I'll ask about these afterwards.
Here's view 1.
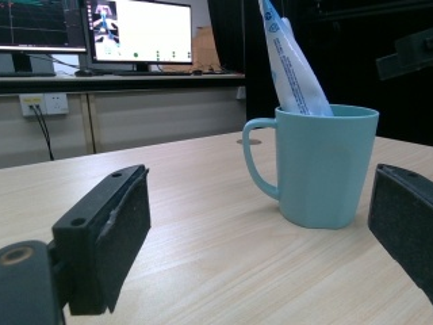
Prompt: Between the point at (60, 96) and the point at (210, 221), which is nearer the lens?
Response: point at (210, 221)

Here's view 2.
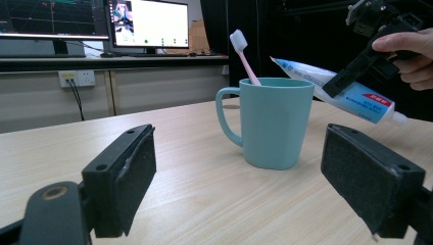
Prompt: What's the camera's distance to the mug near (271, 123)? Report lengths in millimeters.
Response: 243

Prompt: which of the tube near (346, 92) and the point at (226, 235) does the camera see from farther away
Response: tube near (346, 92)

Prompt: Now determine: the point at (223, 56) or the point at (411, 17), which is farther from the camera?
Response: point at (223, 56)

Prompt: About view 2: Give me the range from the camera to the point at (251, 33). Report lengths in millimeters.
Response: 1377

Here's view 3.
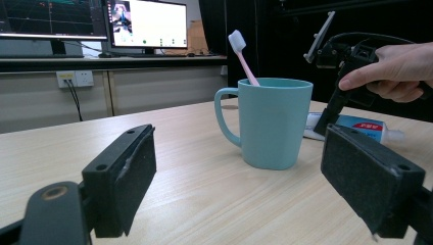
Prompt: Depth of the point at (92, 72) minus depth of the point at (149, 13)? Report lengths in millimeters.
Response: -362

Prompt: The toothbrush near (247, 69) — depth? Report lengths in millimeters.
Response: 294

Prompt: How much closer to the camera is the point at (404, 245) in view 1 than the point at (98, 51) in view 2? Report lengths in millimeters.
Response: 1514

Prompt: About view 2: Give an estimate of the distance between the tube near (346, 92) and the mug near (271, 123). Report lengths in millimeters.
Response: 158

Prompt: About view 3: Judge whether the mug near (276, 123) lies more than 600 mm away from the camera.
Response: no

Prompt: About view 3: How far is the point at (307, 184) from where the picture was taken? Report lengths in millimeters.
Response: 239

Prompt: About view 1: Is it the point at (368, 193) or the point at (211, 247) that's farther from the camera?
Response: point at (368, 193)

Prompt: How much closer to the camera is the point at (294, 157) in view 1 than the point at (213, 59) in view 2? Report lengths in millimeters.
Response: 1088

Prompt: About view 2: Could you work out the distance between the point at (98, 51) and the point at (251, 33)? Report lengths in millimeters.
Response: 1096

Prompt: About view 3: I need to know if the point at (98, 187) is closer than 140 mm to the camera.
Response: yes

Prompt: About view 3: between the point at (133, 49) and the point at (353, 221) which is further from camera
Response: point at (133, 49)

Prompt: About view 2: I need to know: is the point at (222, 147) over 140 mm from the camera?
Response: yes

